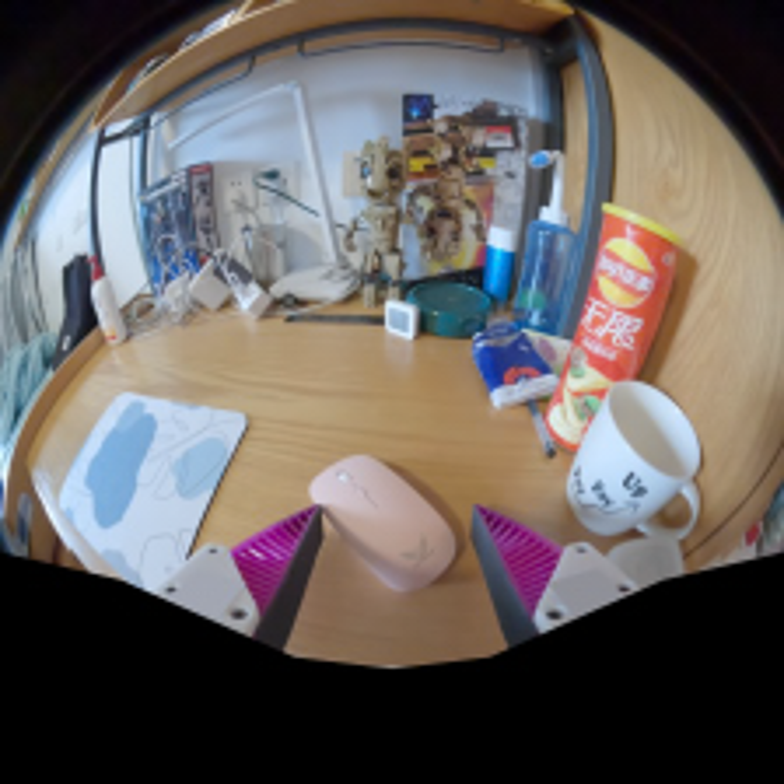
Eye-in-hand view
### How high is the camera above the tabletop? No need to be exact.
0.21 m

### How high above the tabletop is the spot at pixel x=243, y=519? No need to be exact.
0.00 m

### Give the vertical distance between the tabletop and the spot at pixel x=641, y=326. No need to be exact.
0.14 m

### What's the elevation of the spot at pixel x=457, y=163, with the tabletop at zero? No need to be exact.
0.23 m

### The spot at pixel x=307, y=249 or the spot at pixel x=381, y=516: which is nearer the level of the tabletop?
the spot at pixel x=381, y=516

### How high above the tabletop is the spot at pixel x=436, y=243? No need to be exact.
0.09 m

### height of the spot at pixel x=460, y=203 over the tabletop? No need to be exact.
0.16 m

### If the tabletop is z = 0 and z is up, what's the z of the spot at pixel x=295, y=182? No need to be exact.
0.21 m

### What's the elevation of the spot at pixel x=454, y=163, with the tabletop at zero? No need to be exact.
0.23 m

